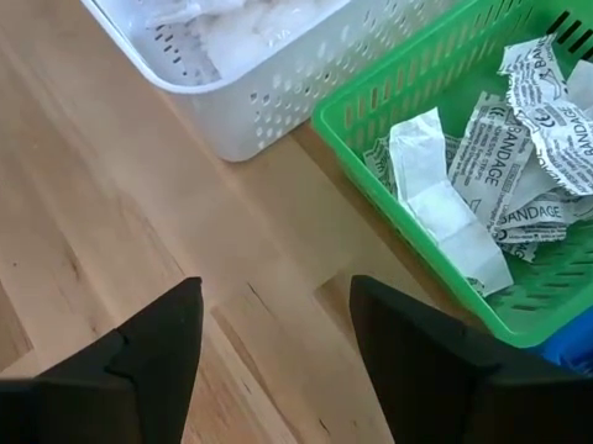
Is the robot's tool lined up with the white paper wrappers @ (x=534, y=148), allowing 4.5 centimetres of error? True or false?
False.
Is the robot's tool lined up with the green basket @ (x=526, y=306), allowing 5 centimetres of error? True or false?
False.
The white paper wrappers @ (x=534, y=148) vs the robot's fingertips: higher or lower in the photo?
In the photo, the white paper wrappers @ (x=534, y=148) appears higher than the robot's fingertips.
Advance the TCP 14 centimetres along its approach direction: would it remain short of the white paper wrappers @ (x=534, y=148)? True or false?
False.
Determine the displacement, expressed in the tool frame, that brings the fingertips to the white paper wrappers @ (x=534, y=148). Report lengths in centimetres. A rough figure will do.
In the end effector's own frame, reaching the white paper wrappers @ (x=534, y=148) takes a move of 11 centimetres right, 3 centimetres up and 7 centimetres forward.
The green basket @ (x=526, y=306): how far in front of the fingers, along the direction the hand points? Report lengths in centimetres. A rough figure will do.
The fingertips would draw level with the green basket @ (x=526, y=306) after a forward move of 3 centimetres.
